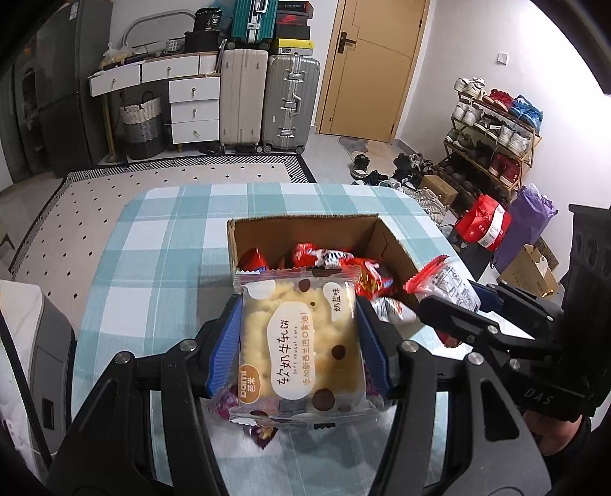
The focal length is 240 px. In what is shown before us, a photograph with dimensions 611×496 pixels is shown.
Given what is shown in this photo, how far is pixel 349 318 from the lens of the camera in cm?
10.6

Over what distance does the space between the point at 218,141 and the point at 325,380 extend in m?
1.728

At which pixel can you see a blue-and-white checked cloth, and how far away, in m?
[160,244], 0.341 m

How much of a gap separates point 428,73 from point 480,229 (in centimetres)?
189.4

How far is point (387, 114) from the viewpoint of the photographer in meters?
2.118

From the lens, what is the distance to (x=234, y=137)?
4.967 ft

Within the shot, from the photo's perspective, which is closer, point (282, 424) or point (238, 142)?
point (282, 424)

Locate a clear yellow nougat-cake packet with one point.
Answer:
(301, 347)

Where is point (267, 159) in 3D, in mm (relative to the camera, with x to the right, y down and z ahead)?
(-223, -554, 1565)

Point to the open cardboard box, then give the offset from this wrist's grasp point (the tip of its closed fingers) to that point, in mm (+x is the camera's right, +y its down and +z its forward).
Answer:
[305, 229], offset (8, -46, 160)

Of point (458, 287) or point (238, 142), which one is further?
point (238, 142)

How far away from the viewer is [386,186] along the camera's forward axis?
1299 mm

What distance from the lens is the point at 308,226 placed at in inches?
11.35

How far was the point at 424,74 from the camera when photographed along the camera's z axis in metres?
1.705

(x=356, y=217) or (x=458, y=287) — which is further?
(x=356, y=217)

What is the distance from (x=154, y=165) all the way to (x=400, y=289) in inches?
65.42

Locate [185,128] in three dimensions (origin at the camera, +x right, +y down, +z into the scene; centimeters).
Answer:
(-79.2, -76.9, 136.3)

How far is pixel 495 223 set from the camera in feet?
2.469

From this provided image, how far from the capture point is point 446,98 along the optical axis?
5.059ft

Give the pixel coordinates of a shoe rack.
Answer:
(492, 141)

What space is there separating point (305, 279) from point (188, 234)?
31.8 cm
